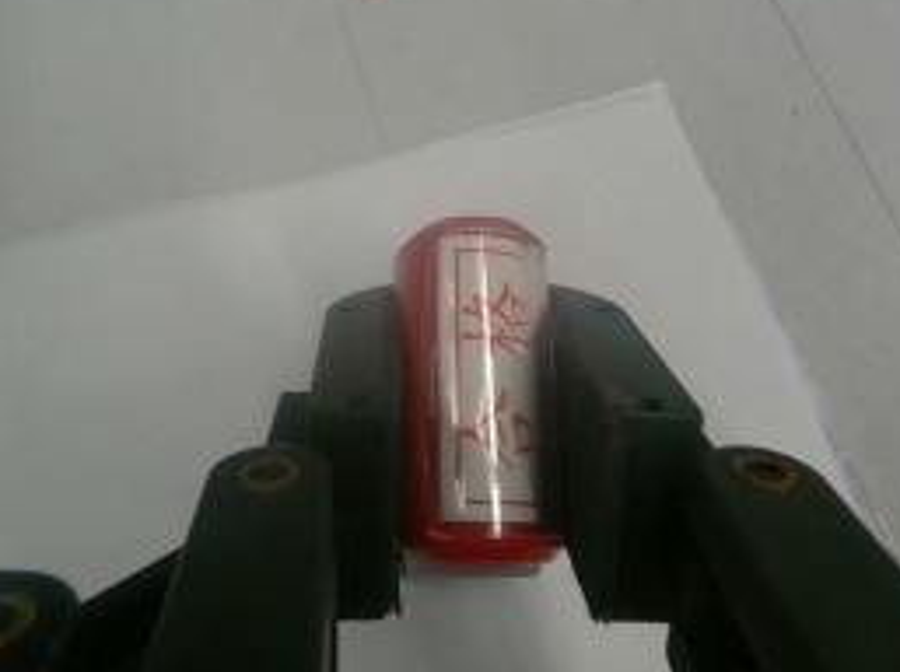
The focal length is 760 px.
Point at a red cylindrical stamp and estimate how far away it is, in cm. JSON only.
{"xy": [467, 271], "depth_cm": 9.4}
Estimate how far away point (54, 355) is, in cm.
13.6
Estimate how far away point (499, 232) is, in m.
0.10
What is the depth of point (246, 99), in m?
0.15
